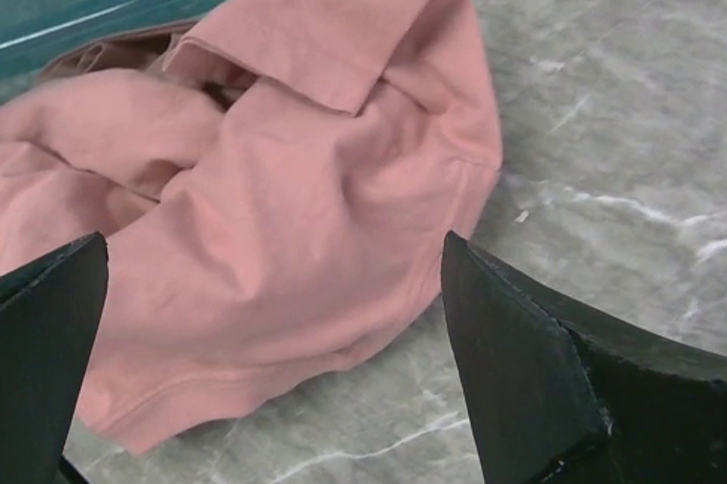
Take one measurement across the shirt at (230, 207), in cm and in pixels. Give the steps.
Real size ≈ 20.6 cm
Endpoints: (165, 26), (294, 386)
Apparent size = √((294 − 165)² + (386 − 26)²) = 382 px
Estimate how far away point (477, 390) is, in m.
0.120
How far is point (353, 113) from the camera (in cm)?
28.2
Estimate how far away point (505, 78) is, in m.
0.322
